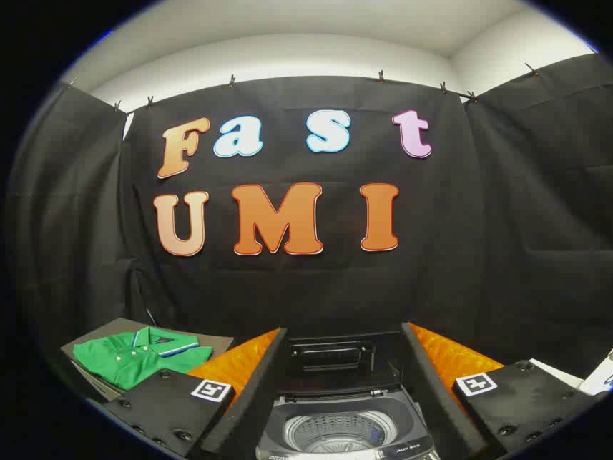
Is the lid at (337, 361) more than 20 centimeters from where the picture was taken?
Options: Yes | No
Yes
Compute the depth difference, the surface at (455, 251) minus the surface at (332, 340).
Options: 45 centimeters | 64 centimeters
45 centimeters
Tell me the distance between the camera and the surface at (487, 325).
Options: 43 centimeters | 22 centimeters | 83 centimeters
83 centimeters
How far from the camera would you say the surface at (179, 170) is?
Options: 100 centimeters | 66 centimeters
100 centimeters
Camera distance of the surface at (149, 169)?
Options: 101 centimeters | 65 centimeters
101 centimeters
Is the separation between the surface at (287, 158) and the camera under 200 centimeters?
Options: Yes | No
Yes
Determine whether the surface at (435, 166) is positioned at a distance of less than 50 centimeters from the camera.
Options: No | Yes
No
